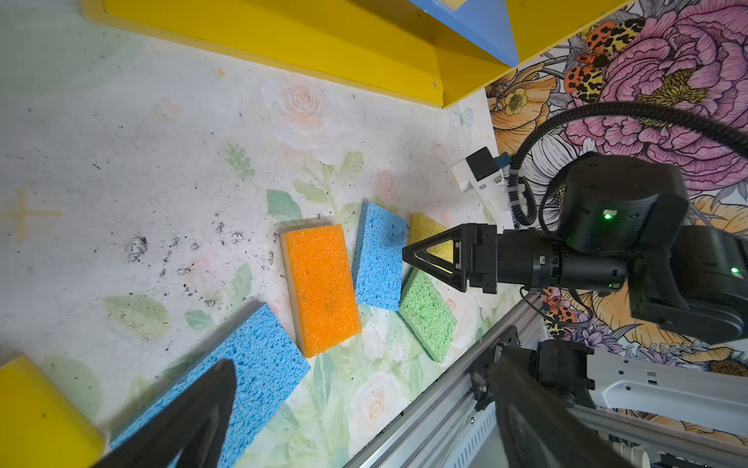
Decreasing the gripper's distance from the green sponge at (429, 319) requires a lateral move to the right.
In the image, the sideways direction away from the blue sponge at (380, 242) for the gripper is left.
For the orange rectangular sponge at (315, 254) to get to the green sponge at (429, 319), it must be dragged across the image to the right.
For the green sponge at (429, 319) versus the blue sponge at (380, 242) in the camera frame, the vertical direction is down.
